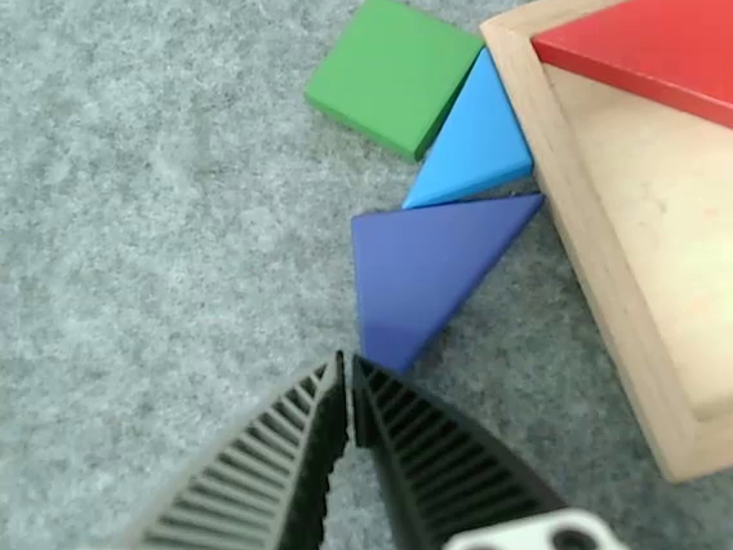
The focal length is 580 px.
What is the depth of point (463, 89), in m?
0.148
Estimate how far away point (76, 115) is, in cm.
17.1
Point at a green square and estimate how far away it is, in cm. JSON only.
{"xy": [394, 72], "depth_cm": 15.0}
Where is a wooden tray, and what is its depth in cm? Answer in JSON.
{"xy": [689, 218], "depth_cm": 13.9}
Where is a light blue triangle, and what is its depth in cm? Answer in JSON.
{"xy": [480, 152], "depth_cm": 14.3}
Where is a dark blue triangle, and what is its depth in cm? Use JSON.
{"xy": [422, 260], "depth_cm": 13.9}
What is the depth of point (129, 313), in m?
0.155
